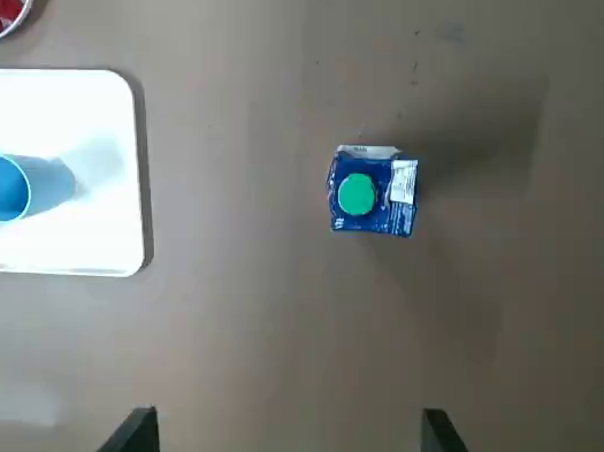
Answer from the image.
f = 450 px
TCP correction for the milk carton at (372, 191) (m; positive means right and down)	(0.054, -0.085)
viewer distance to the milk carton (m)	0.381
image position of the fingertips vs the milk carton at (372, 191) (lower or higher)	lower
